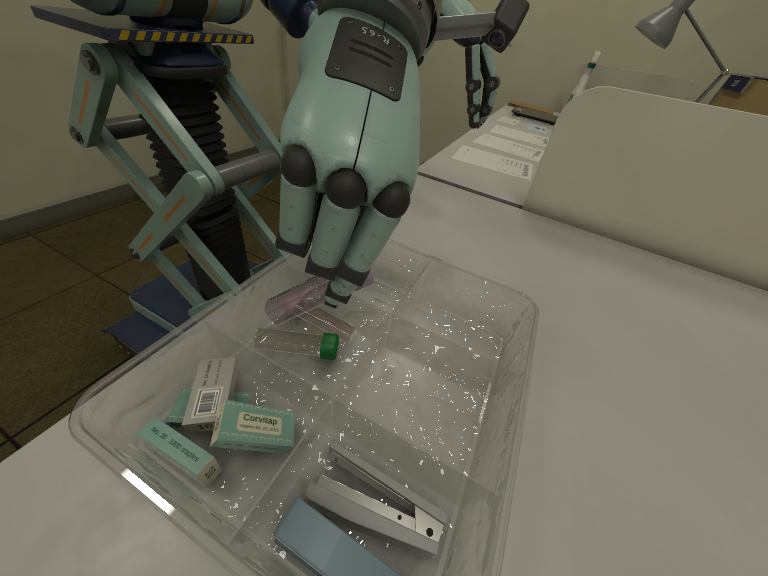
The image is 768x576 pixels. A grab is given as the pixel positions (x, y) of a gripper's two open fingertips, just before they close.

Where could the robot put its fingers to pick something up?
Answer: [[310, 351], [348, 355]]

